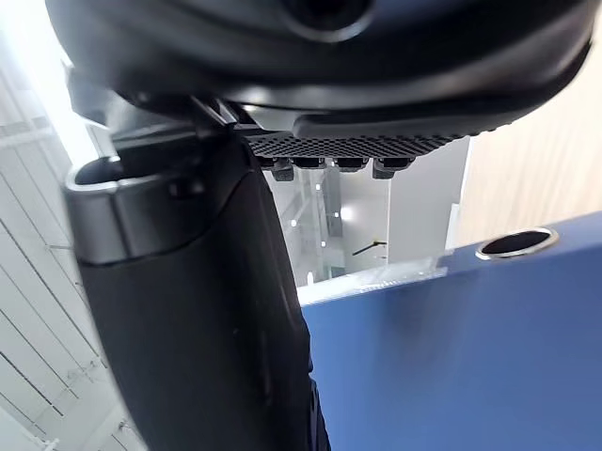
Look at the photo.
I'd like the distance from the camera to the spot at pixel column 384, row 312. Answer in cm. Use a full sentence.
Seen from the camera, the spot at pixel column 384, row 312 lies at a depth of 16.9 cm.

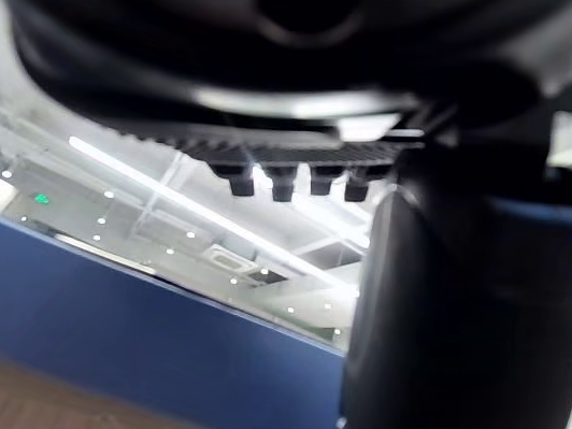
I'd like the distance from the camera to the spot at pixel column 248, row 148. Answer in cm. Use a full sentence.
Seen from the camera, the spot at pixel column 248, row 148 lies at a depth of 6.9 cm.

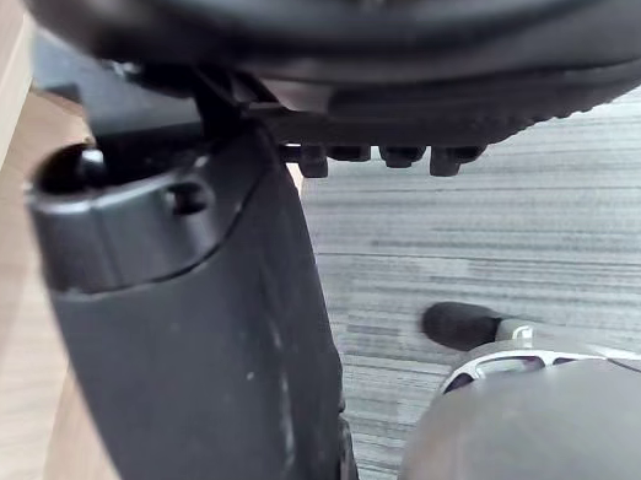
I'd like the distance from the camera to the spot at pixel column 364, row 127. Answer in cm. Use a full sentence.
Seen from the camera, the spot at pixel column 364, row 127 lies at a depth of 7.0 cm.

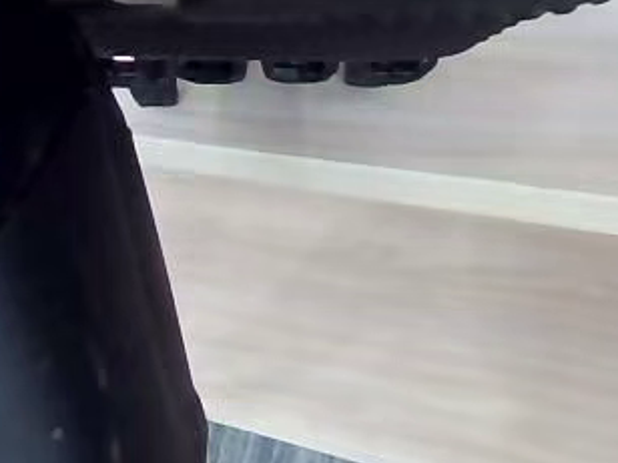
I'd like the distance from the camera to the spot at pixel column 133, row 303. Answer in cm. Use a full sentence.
Seen from the camera, the spot at pixel column 133, row 303 lies at a depth of 6.0 cm.

